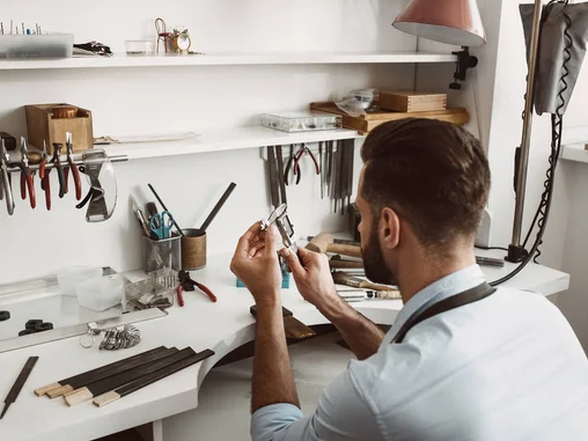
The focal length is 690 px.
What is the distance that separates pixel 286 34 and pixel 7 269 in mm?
1221

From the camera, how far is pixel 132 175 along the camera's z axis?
2245 millimetres

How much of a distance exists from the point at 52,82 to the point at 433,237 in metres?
1.34

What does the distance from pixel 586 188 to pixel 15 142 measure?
224 centimetres

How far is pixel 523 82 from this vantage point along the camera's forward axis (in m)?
2.57

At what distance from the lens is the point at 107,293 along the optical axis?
2003mm

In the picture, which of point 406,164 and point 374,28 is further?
point 374,28

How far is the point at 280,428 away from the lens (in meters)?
1.34

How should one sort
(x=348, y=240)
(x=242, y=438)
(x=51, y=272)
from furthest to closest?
(x=348, y=240)
(x=51, y=272)
(x=242, y=438)

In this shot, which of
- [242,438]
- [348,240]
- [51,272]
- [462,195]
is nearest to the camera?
[462,195]

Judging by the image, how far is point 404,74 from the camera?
2788 mm

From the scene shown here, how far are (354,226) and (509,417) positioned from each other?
1647 mm

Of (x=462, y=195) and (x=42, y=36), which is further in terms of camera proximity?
(x=42, y=36)

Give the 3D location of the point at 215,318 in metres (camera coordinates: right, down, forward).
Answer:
(-0.22, 0.28, 1.93)

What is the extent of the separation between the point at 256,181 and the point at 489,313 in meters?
1.47

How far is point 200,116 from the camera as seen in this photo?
234cm

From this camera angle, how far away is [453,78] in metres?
2.66

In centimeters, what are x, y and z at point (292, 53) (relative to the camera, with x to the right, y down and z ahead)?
(-1, -57, 234)

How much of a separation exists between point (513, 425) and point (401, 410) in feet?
0.58

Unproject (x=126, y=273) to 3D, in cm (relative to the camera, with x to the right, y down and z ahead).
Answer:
(-56, 18, 230)

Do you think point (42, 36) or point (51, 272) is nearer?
point (42, 36)

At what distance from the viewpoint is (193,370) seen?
5.39ft

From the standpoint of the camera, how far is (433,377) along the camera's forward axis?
106cm
